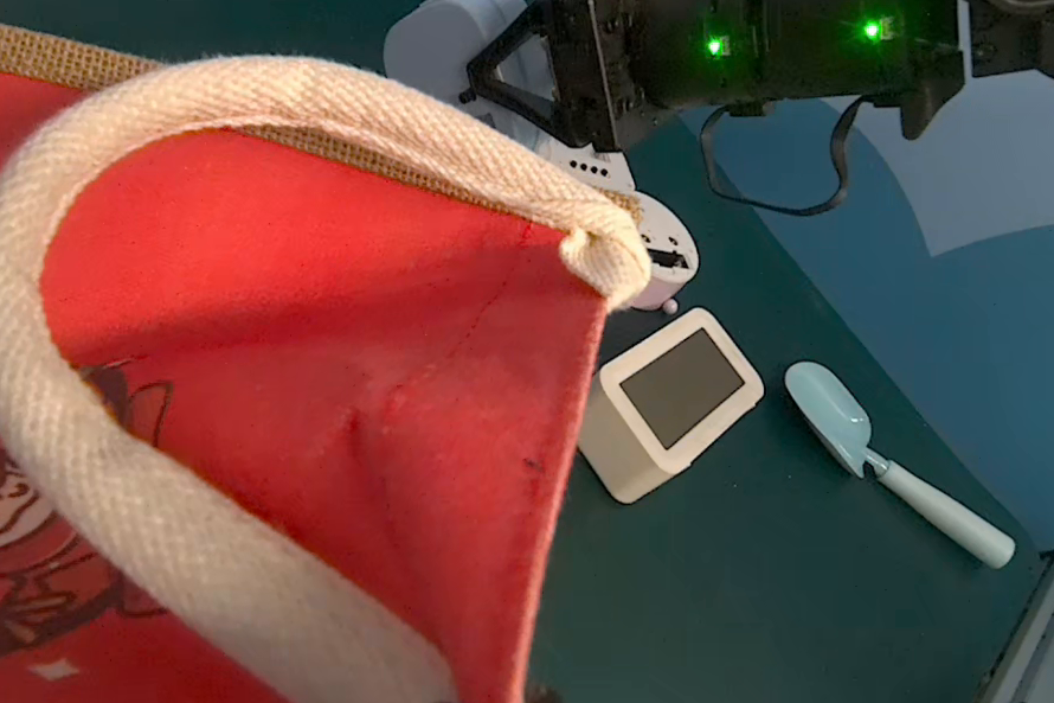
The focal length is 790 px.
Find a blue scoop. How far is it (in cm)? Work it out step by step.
Location: (894, 465)
Edges: (785, 371), (998, 567)
Size in the image = sqrt((998 - 785)**2 + (567 - 371)**2) = 289 px
Actual size ~ 21.0 cm
Distance from the camera = focal length * actual size / size in the image = 790 * 21.0 / 289 = 57.4 cm
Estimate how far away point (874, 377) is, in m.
0.691
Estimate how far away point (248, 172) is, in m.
0.177
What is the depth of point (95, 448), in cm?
12.5
